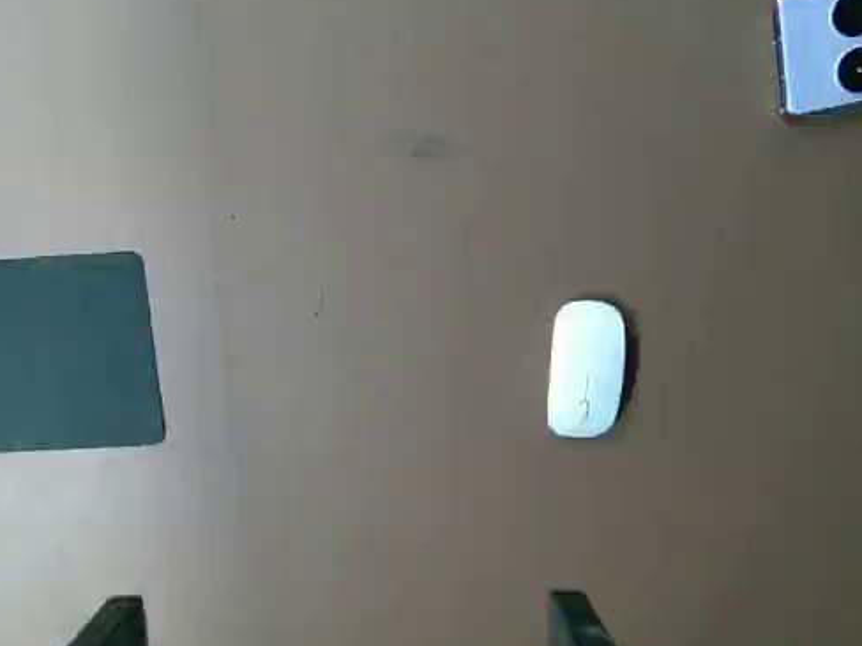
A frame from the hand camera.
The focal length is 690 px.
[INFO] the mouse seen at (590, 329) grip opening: 6.0 centimetres
